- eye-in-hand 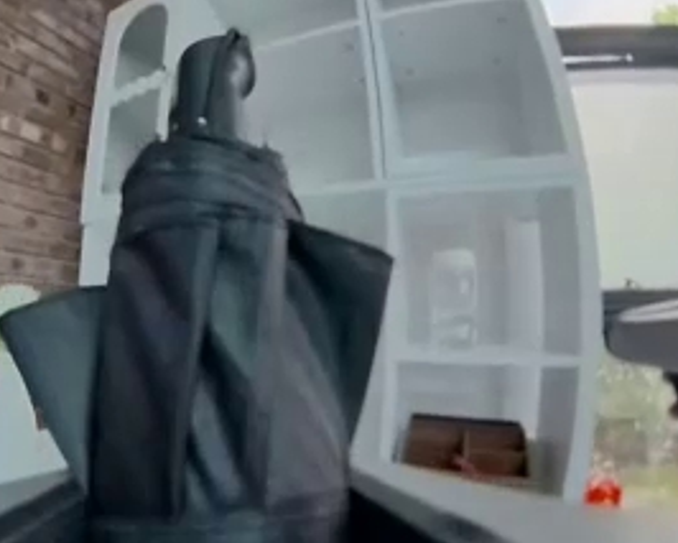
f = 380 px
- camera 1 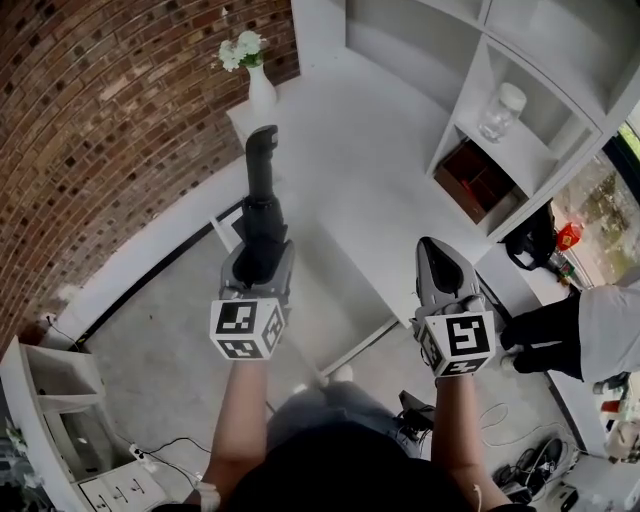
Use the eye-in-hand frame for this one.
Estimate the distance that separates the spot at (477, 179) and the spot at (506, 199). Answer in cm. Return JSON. {"value_cm": 7.5}
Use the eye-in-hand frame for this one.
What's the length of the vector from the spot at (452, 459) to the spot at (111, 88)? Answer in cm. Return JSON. {"value_cm": 105.0}
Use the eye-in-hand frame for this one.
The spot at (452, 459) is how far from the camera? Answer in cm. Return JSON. {"value_cm": 59.5}
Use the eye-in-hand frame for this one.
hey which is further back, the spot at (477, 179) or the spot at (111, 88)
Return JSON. {"value": "spot at (111, 88)"}
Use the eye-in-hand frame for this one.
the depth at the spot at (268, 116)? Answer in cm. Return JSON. {"value_cm": 92.6}
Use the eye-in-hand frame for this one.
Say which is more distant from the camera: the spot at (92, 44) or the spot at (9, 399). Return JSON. {"value": "spot at (92, 44)"}
